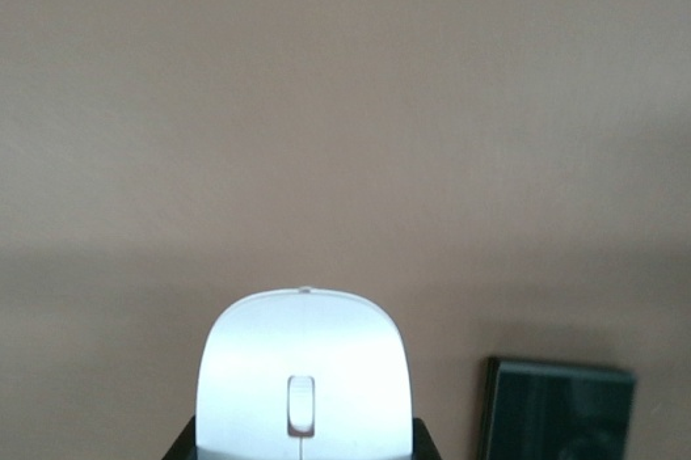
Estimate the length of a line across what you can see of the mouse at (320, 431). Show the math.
True size ≈ 5.8 cm
Endpoints: (196, 431), (411, 431)
Size in the image = 411 - 196 = 215 px
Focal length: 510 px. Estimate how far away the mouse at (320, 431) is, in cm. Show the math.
Depth = focal length × true size / size in the image = 510 × 5.8 / 215 = 13.8 cm
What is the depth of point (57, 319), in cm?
27.1
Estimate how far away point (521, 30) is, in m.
0.253
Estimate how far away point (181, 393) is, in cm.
27.4
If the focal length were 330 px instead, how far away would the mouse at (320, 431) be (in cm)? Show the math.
Depth = focal length × true size / size in the image = 330 × 5.8 / 215 = 8.9 cm
